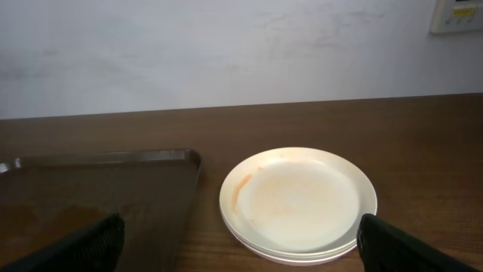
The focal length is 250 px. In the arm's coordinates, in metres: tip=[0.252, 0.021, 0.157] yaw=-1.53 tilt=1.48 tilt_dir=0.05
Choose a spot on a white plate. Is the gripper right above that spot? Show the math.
White plate: at (297, 195)
Spot straight below the gripper: below the image
Offset right in the image ≈ 0.059 m
Offset up in the image ≈ 0.180 m
Image right, in the arm's axes = (cos(yaw), sin(yaw)) = (cos(-1.53), sin(-1.53)) = (0.041, -0.999)
Image up, in the arm's axes = (-sin(yaw), cos(yaw)) = (0.999, 0.041)
Move = offset right · image right + offset up · image up = 0.059 · (0.041, -0.999) + 0.180 · (0.999, 0.041) = (0.182, -0.052) m
Target = tip + move = (0.252, 0.021) + (0.182, -0.052) = (0.434, -0.031) m
Length of the move = √(0.182² + (-0.052)²) = 0.189 m
Lined up (within 0.02 m)? 0.189 ≥ 0.02, so no
